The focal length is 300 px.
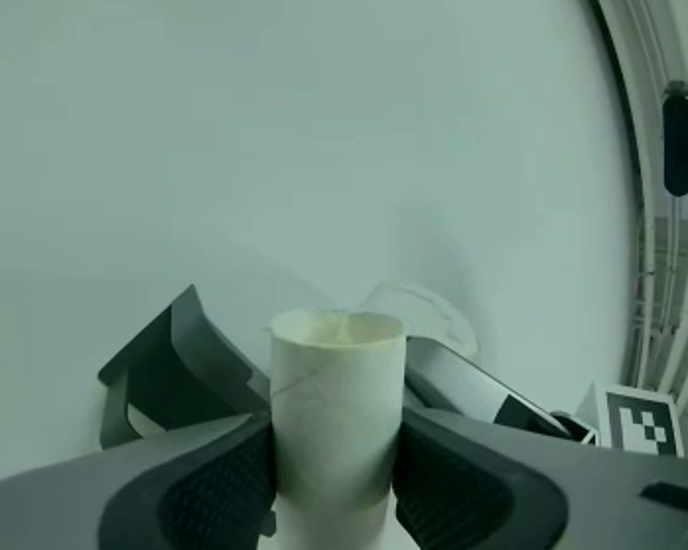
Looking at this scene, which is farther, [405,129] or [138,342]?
[405,129]

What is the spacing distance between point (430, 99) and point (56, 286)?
0.371 m

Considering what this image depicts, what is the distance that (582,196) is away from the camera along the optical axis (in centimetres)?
58.7

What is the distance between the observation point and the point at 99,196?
0.150 m

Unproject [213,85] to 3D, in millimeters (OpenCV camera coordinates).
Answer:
(-90, -134, 177)

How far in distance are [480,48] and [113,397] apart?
0.539m

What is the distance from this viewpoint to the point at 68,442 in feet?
0.492

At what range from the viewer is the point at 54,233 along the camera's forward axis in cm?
13.7

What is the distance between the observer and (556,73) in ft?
1.561

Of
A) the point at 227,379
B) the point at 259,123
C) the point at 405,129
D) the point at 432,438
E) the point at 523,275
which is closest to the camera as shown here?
the point at 432,438

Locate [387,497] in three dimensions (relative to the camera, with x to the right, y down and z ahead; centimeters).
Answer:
(1.6, 7.7, 8.8)

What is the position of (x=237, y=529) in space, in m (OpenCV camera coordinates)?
(-0.028, 0.069, 0.063)

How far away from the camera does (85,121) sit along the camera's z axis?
0.447 feet

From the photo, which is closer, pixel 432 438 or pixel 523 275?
pixel 432 438

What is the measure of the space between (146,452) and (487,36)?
0.537 m

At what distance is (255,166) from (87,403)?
211 mm

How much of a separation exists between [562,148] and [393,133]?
47.2cm

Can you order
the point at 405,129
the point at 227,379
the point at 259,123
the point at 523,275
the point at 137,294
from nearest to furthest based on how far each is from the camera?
1. the point at 227,379
2. the point at 137,294
3. the point at 259,123
4. the point at 405,129
5. the point at 523,275

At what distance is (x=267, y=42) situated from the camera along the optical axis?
0.623 feet

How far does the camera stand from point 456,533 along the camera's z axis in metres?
0.058

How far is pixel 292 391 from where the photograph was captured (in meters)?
0.076

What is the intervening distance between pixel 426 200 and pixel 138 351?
0.294 meters

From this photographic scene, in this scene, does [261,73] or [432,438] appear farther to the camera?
[261,73]
